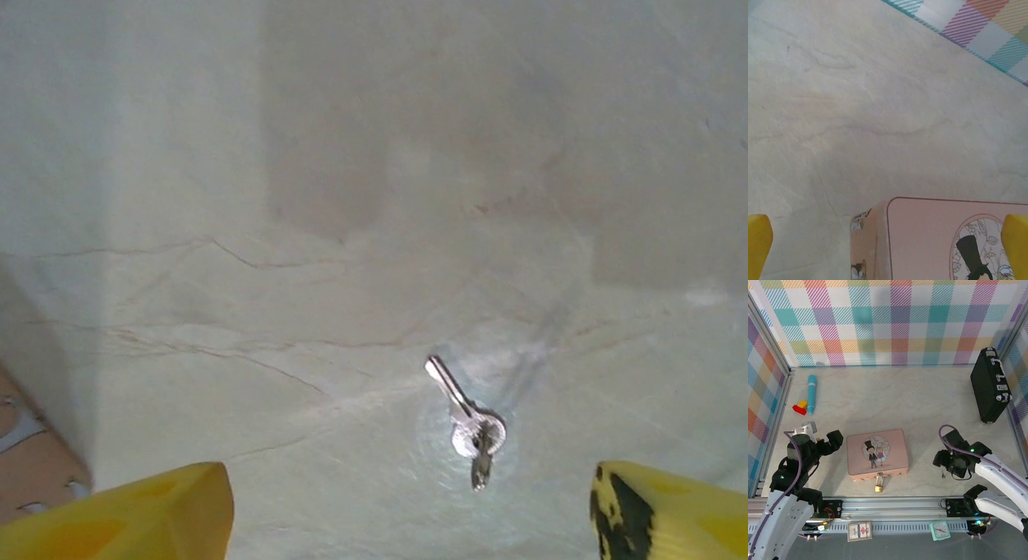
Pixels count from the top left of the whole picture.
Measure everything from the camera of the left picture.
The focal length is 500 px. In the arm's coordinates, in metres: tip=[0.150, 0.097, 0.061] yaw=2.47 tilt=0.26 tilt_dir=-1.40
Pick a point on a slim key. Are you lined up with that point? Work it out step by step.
Slim key: at (462, 419)
Going straight down, the gripper lands at: (446, 369)
Error right in the picture ≈ 0.005 m
Error up in the picture ≈ -0.016 m
Picture right, in the arm's axes = (cos(yaw), sin(yaw)) = (cos(2.47), sin(2.47)) = (-0.783, 0.622)
Picture up, in the arm's axes = (-sin(yaw), cos(yaw)) = (-0.622, -0.783)
Move = error right × picture right + error up × picture up = 0.005 × (-0.783, 0.622) + (-0.016) × (-0.622, -0.783) = (0.006, 0.016) m
New position = tip + move = (0.150, 0.097) + (0.006, 0.016) = (0.156, 0.113) m
Distance to move = √(0.006² + 0.016²) = 0.017 m
Lined up (within 0.02 m)? 0.017 < 0.02, so yes
